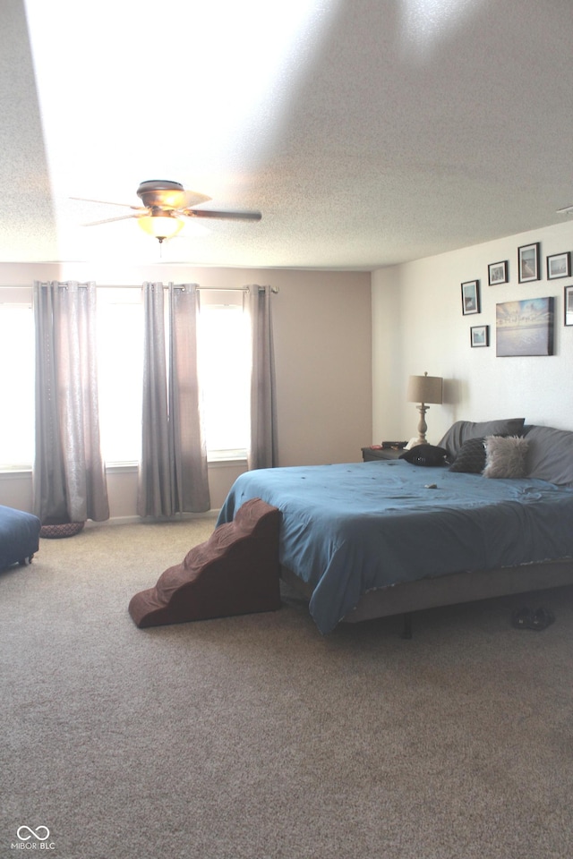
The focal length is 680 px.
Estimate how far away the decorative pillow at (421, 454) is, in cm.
537.1
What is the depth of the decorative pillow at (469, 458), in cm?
500.0
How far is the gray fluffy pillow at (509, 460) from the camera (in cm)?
473.8
